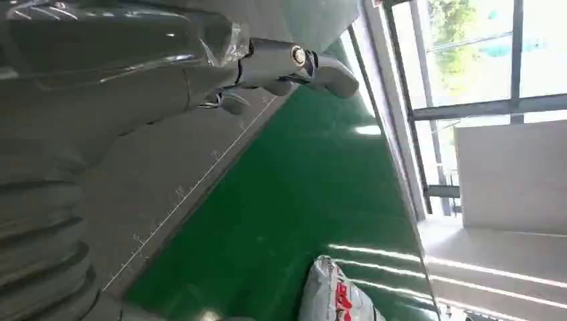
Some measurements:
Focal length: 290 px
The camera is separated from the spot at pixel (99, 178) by 19 cm.
